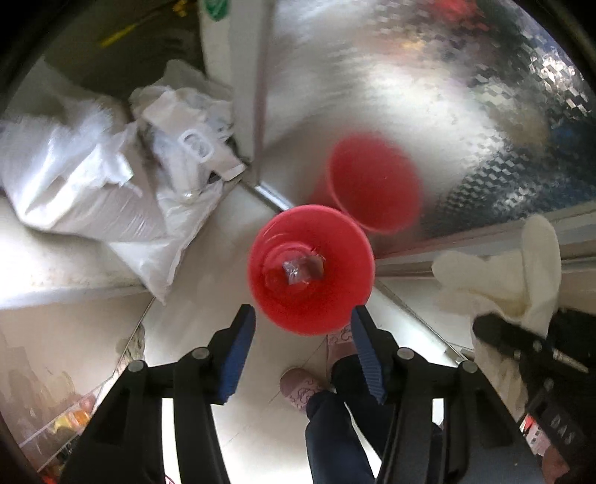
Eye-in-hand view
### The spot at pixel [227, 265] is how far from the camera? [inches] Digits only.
23.3

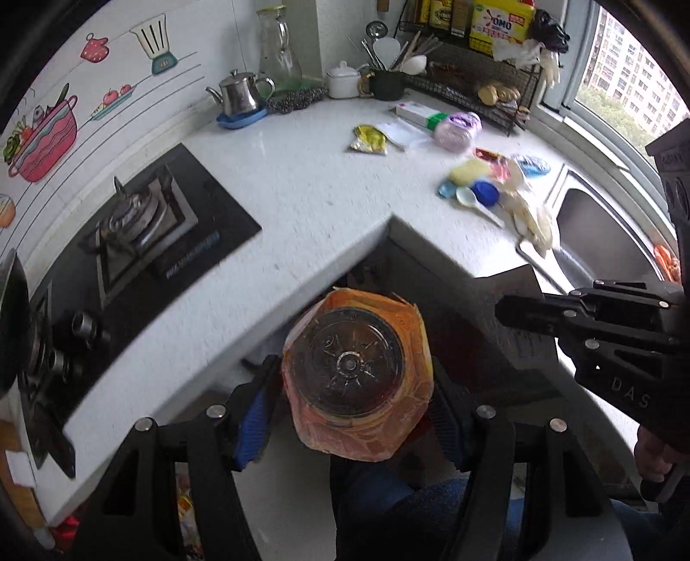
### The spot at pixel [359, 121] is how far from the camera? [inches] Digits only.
17.9

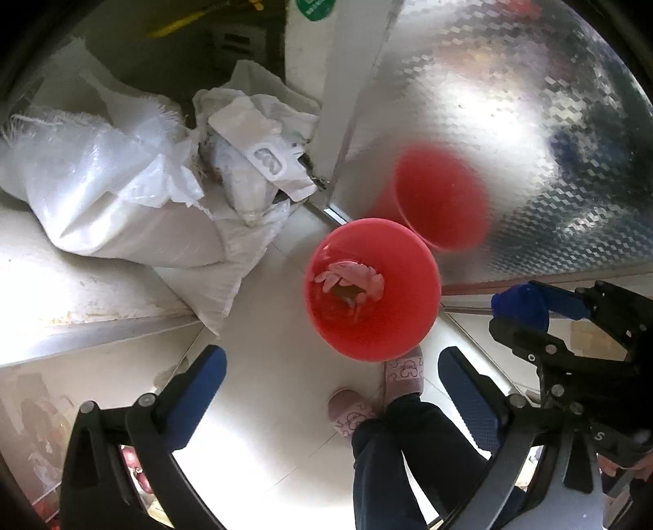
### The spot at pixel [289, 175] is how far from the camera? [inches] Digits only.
15.2

